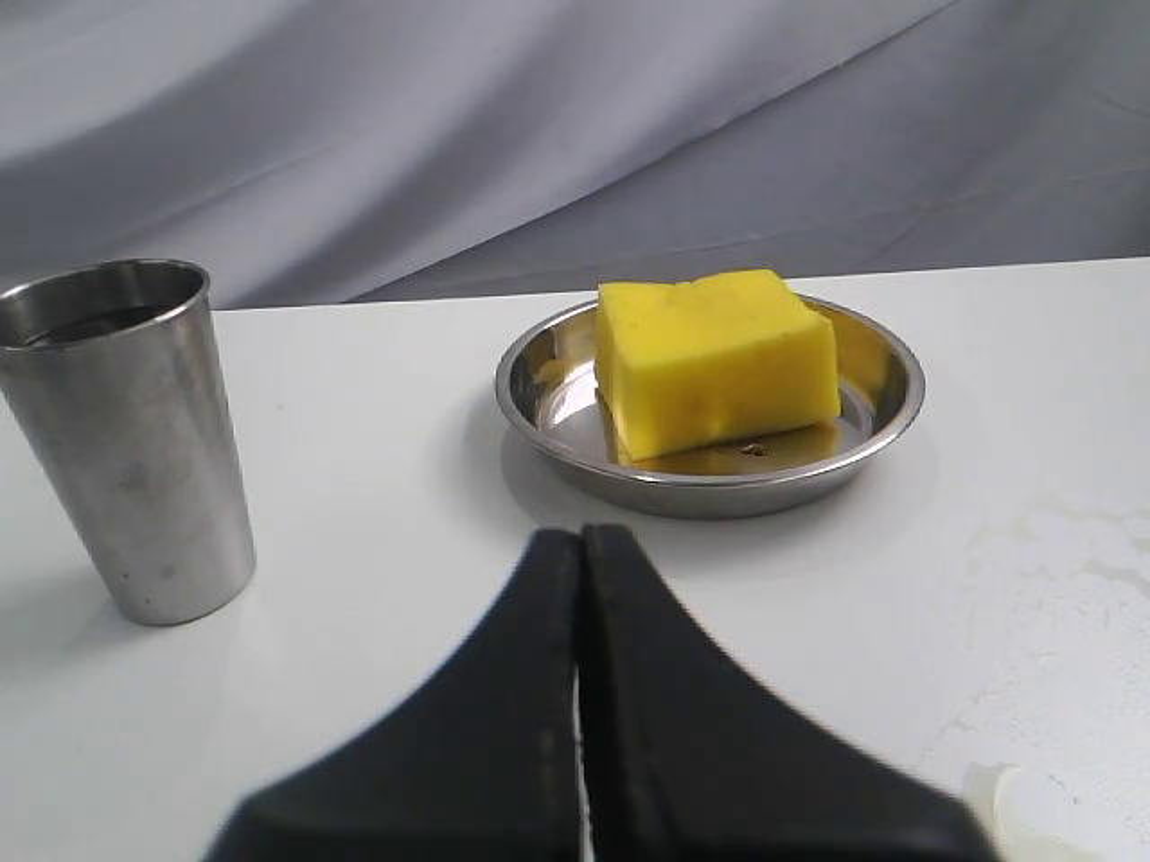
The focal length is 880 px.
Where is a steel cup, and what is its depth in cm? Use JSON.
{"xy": [132, 431], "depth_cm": 34.1}
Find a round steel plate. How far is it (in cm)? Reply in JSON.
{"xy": [884, 415], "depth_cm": 45.9}
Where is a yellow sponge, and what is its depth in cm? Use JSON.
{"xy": [717, 360], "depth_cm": 44.9}
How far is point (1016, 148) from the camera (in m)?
1.083
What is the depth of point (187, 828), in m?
0.302
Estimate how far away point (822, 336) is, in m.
0.456
